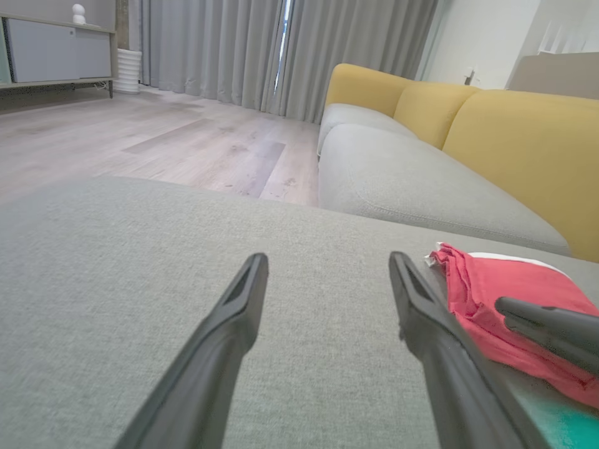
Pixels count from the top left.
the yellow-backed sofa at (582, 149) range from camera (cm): 73.0
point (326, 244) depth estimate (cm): 33.5
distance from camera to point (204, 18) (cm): 327.1
